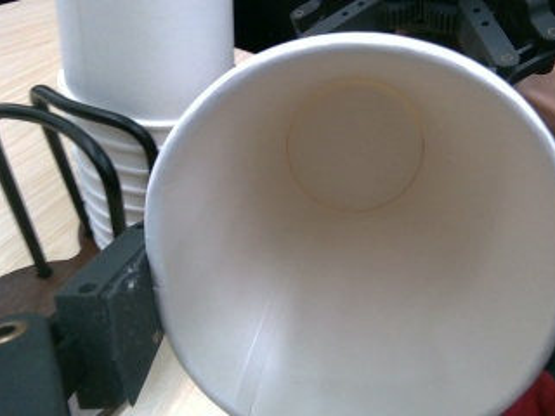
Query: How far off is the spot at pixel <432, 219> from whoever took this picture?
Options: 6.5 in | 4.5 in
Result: 4.5 in
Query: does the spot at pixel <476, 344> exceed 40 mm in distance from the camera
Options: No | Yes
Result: Yes
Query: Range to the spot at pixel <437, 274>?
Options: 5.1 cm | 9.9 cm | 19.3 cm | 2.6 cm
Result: 9.9 cm
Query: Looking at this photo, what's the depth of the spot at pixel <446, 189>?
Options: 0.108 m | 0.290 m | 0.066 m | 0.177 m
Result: 0.108 m
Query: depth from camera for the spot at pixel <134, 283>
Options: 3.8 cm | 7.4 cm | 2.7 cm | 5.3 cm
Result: 7.4 cm
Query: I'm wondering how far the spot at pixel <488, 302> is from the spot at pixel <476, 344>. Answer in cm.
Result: 1.0 cm
